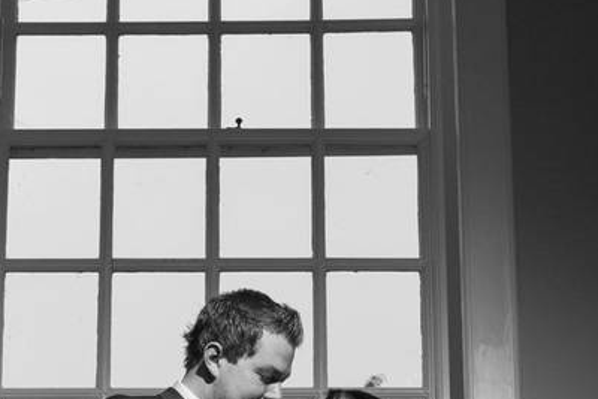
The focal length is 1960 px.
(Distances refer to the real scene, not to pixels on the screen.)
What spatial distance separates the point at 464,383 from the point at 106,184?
1367 mm

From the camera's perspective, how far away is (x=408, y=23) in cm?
676

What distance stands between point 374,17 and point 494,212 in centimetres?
88

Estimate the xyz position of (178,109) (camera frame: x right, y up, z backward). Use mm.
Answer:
(-412, 307, -6703)

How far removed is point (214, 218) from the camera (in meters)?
6.58

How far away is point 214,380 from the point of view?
501cm

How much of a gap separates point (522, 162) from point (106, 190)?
139 centimetres

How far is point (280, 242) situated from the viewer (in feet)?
21.6

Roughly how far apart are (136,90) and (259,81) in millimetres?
424

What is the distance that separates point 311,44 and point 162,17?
20.9 inches

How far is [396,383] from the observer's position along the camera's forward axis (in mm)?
6483

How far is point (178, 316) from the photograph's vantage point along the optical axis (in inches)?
256

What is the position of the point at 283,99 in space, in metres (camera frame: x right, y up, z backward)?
(-0.05, 0.34, -6.72)

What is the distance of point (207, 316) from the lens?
500cm

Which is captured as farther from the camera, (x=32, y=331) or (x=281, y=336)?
(x=32, y=331)

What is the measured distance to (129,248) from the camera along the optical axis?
6.57m

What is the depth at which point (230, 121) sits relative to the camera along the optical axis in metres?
6.70

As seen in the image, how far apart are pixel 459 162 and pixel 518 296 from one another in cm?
48

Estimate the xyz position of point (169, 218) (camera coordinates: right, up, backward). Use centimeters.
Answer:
(-44, -7, -660)

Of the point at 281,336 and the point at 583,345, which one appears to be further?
the point at 583,345

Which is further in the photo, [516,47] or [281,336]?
[516,47]
